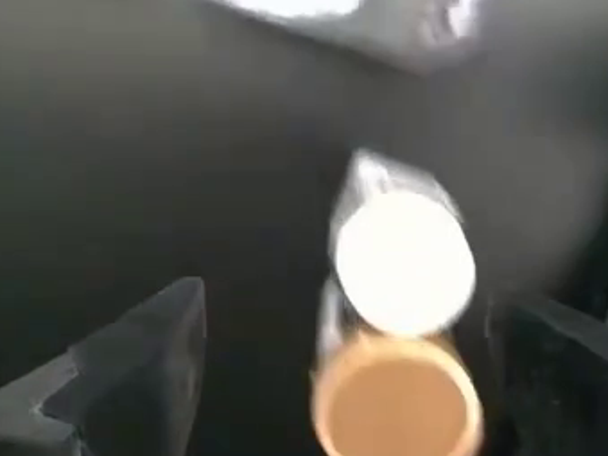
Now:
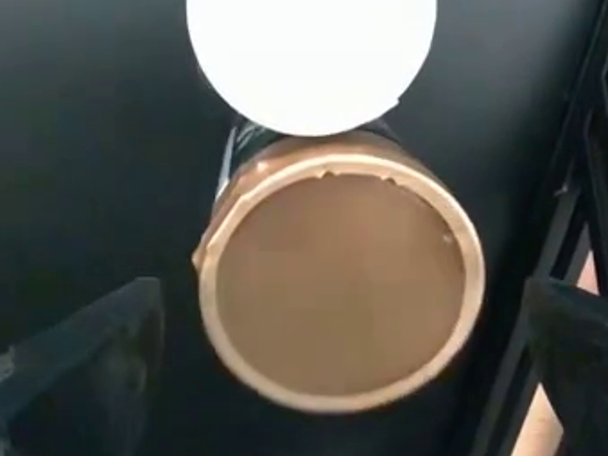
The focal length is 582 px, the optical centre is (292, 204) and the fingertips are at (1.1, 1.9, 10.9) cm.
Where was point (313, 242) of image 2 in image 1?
[389, 395]
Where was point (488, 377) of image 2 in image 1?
out of view
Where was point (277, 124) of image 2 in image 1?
[379, 327]
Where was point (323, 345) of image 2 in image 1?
[385, 450]
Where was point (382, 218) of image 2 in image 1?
[431, 388]
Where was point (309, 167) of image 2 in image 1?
[394, 355]
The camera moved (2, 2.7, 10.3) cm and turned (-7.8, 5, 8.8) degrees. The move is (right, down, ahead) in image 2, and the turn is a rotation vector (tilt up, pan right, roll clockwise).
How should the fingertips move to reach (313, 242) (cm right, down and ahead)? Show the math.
Match in image 1: (389, 395)
Lens distortion: small
Corrected for the turn = (389, 395) rotated by (7.8, -5, -8.8) degrees = (356, 297)
Parallax in y = 297 - 242 = 55 px
Pixels from centre = 297 - 204 = 93 px
Depth = (focal length × move down - pixels from centre × move ahead) / parallax = (582 × 2.7 - 93 × 10.3) / 55 = (1571.4 - 957.9) / 55 = 613.5 / 55 = 11.2 cm
Right of the camera = (x - centre x) × depth / focal length = (313 - 292) × 11.2 / 582 = 0.4 cm
Down from the camera = (y - centre y) × depth / focal length = (242 - 204) × 11.2 / 582 = 0.7 cm
From the fingertips = (right, down, depth) - fingertips = (0.4, 0.7, 11.2) - (1.1, 1.9, 10.9) = (-0.7, -1.2, 0.3) cm
Between the fingers? maybe
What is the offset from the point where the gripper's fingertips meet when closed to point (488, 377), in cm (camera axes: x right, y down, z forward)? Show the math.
Match in image 1: out of view, so can't triangulate
Estimated depth ≈ 25.7 cm
Right of the camera = (x - centre x) × depth / focal length = (488 - 292) × 25.7 / 582 = 8.7 cm
Down from the camera = (y - centre y) × depth / focal length = (377 - 204) × 25.7 / 582 = 7.6 cm
From the fingertips = (right, down, depth) - fingertips = (8.7, 7.6, 25.7) - (1.1, 1.9, 10.9) = (7.6, 5.7, 14.8) cm
Between the fingers? no
